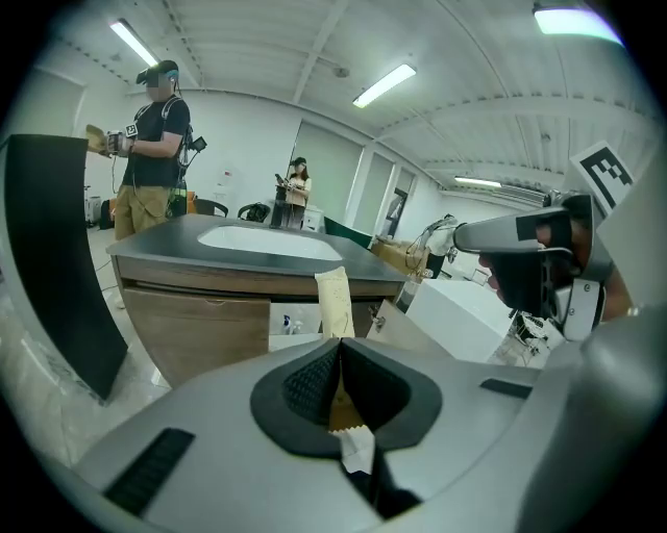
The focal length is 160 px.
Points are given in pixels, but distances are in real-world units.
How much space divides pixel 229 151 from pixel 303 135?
147.0cm

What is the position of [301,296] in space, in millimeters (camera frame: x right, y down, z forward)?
(-81, 78, 373)

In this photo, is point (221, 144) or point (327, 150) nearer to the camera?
point (221, 144)

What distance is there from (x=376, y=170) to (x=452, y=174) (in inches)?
86.45

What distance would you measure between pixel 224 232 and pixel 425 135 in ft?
12.336

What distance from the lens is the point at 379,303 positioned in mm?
509

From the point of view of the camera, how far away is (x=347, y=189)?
3.503 m

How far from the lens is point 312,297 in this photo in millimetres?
387

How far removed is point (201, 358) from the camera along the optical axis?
32.9cm

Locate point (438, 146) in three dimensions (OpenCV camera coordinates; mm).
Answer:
(2171, -2497, 2503)

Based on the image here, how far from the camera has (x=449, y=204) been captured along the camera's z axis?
422.6cm

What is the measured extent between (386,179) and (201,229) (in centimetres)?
427.7

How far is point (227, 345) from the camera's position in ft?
1.129

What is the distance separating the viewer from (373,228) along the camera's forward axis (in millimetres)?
4177

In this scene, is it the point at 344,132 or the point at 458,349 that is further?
the point at 344,132

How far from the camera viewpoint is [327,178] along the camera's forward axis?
3.214 metres

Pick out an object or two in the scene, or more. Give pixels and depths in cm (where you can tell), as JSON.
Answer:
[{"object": "small bottle", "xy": [286, 323], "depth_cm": 100.0}, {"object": "packet", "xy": [335, 302]}, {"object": "door", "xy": [401, 327], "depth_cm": 42.1}]
